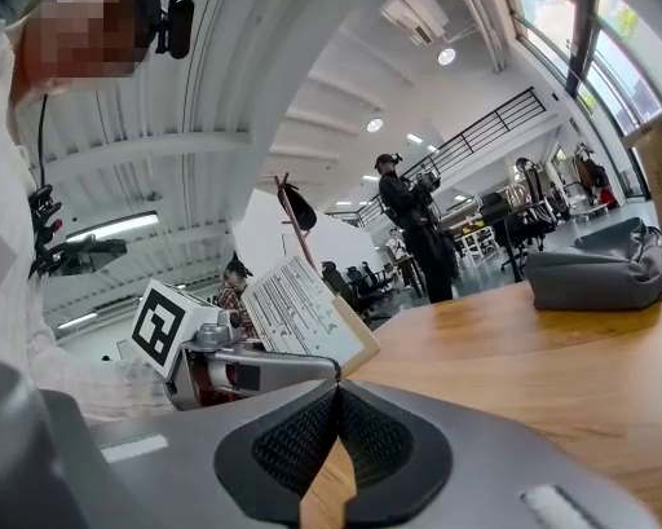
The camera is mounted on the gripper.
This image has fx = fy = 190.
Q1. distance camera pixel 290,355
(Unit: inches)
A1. 5.9 inches.

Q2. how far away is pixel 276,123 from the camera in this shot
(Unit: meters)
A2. 1.649 meters.

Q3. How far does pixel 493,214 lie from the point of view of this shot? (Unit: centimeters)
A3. 131.0 centimeters.

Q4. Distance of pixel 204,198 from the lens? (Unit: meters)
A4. 2.528 meters.

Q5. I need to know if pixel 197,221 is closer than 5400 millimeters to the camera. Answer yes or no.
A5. Yes.

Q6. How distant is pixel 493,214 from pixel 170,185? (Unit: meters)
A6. 3.404 meters.

